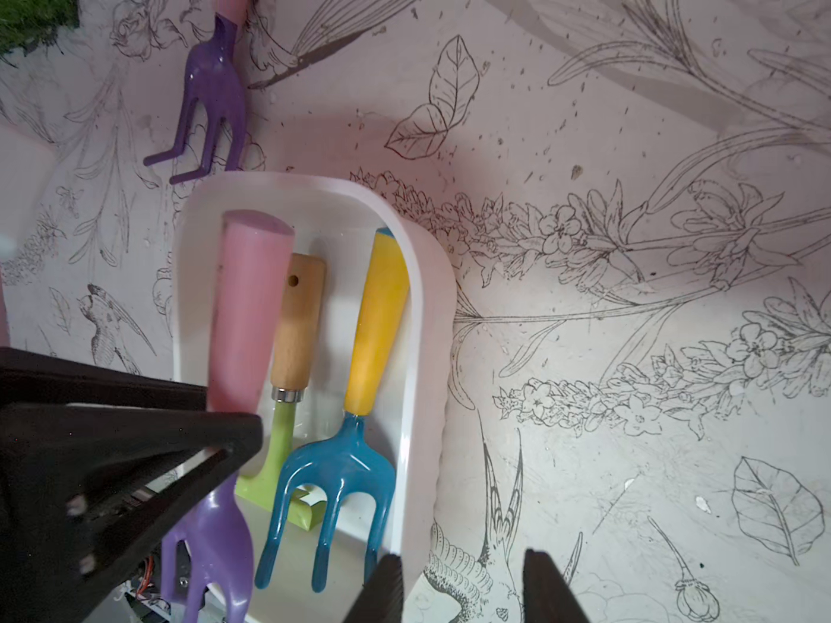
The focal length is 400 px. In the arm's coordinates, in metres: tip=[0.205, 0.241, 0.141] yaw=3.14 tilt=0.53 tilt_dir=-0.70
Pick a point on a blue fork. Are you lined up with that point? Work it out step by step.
Blue fork: at (335, 470)
Where the gripper would land: (567, 418)
Gap right in the picture ≈ -0.132 m
Gap up in the picture ≈ -0.038 m
Picture right, in the arm's axes = (cos(yaw), sin(yaw)) = (cos(3.14), sin(3.14)) = (-1.000, 0.002)
Picture up, in the arm's axes = (-sin(yaw), cos(yaw)) = (-0.002, -1.000)
Move = gap right × picture right + gap up × picture up = -0.132 × (-1.000, 0.002) + (-0.038) × (-0.002, -1.000) = (0.132, 0.038) m
New position = tip + move = (0.205, 0.241) + (0.132, 0.038) = (0.337, 0.279) m
Distance to move = √(0.132² + 0.038²) = 0.137 m
Lined up (within 0.02 m)? 0.137 ≥ 0.02, so no
